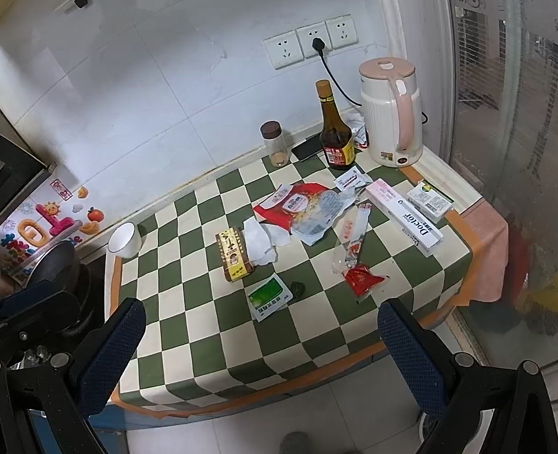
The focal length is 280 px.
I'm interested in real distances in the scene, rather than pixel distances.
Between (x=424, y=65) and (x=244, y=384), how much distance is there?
85.5 cm

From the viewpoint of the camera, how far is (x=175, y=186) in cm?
75.5

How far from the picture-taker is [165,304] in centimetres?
57.3

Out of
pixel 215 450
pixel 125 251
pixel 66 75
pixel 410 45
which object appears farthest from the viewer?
pixel 215 450

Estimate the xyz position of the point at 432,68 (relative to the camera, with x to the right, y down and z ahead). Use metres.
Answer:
(0.419, -0.417, 0.573)

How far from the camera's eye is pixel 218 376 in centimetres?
44.2

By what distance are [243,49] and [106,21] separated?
0.330 m

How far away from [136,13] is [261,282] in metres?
0.630

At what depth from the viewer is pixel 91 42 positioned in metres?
0.401

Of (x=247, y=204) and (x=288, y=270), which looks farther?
(x=247, y=204)

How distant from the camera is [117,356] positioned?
3.03 inches

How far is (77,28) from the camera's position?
362mm

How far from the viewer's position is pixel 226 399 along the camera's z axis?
1.669 feet

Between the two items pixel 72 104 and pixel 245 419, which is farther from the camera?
pixel 245 419

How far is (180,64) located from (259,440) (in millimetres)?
1402

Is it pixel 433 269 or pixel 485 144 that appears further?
pixel 485 144

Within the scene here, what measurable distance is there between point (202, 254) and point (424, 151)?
23.41 inches

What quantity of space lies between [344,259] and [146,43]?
0.612 m

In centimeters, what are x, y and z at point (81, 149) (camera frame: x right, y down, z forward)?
(-50.7, -20.0, 56.3)

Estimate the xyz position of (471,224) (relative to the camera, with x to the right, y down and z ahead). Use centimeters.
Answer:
(37.6, -0.3, 44.8)

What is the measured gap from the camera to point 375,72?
461 mm

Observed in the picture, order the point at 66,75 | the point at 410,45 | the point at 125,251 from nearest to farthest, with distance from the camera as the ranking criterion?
the point at 66,75
the point at 410,45
the point at 125,251

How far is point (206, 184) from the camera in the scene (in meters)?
0.781
